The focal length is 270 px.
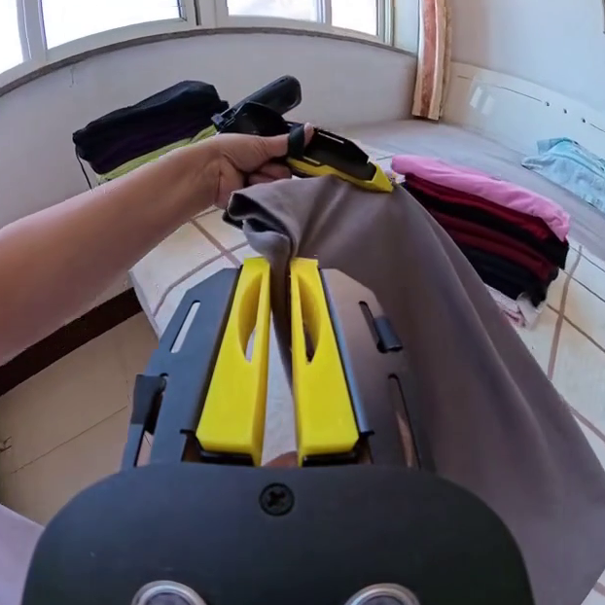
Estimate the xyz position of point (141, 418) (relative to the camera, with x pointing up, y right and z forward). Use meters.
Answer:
(-0.031, -0.042, 0.060)

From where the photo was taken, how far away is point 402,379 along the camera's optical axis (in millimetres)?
74

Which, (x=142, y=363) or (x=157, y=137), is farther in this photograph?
(x=142, y=363)

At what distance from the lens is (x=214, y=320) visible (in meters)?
0.09

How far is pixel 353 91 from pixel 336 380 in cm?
158.8

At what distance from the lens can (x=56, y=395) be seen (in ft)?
2.66

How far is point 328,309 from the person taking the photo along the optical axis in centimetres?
9.5

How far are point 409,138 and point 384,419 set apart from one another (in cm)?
143.5

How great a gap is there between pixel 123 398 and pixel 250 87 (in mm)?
1300

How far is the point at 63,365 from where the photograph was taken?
913mm

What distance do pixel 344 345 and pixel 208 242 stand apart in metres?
0.46

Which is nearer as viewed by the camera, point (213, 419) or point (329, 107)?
point (213, 419)

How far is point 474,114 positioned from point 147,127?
2019 millimetres

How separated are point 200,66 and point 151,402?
3.727ft

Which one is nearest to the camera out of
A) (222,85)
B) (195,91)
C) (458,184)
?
(458,184)

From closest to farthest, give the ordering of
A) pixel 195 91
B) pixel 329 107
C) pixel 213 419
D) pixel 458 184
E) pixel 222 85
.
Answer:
1. pixel 213 419
2. pixel 458 184
3. pixel 195 91
4. pixel 222 85
5. pixel 329 107

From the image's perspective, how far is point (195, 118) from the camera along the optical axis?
1.523 ft

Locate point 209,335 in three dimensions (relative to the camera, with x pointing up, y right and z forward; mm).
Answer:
(-10, -29, 81)

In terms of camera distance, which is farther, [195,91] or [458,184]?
[195,91]

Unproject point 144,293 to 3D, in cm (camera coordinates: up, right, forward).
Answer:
(1.6, -29.8, 46.0)

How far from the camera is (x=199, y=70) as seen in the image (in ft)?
2.36

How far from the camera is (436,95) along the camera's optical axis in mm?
1323

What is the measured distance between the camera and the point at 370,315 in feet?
0.31
